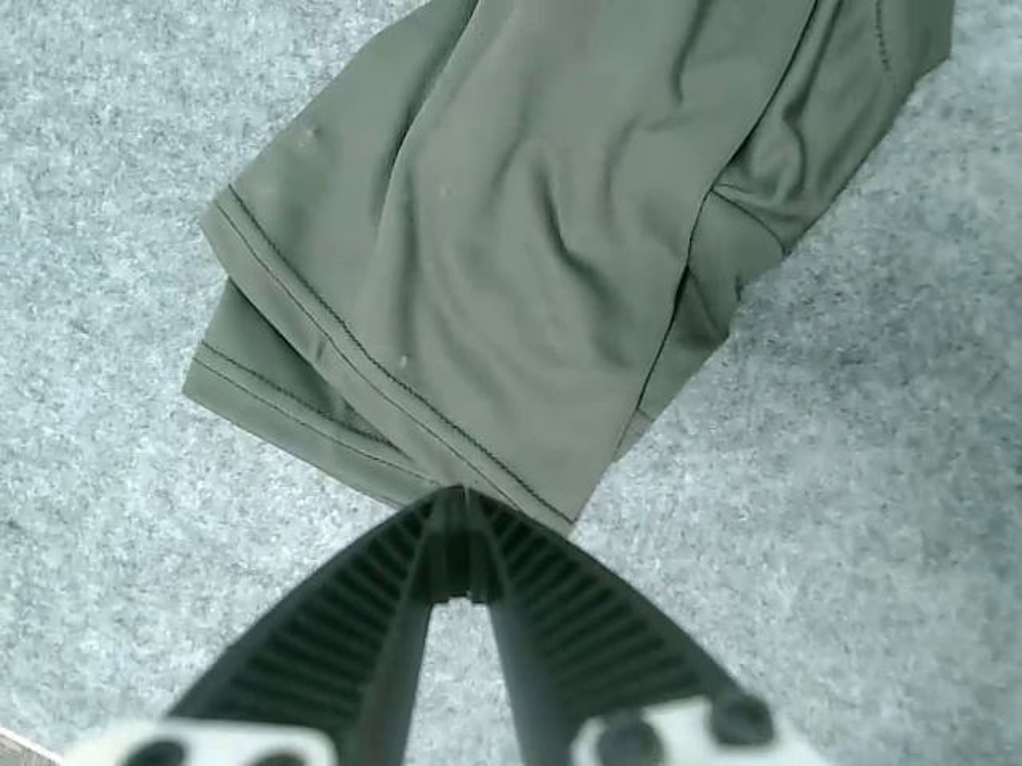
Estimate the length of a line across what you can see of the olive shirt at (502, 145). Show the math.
Actual size ~ 14.4 cm
Opposite edges: (371, 42), (729, 322)
Size in the image = sqrt((729 - 371)**2 + (322 - 42)**2) = 454 px
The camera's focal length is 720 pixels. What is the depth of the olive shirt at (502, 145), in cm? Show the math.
Distance = focal length * actual size / size in the image = 720 * 14.4 / 454 = 22.8 cm
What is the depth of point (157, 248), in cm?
25.8
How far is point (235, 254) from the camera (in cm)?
24.0
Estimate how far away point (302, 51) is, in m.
0.246
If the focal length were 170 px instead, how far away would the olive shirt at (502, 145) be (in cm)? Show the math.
Distance = focal length * actual size / size in the image = 170 * 14.4 / 454 = 5.4 cm
